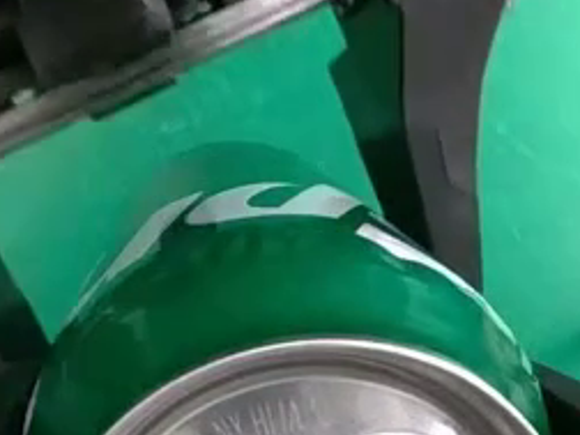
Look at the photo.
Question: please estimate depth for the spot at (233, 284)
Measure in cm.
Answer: 8.3cm.

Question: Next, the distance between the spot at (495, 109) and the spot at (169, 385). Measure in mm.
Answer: Roughly 323mm in a straight line.

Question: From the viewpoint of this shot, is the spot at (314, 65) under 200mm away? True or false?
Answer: False

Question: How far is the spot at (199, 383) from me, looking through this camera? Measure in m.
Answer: That's 0.073m.

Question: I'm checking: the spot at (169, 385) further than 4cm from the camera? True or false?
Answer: True

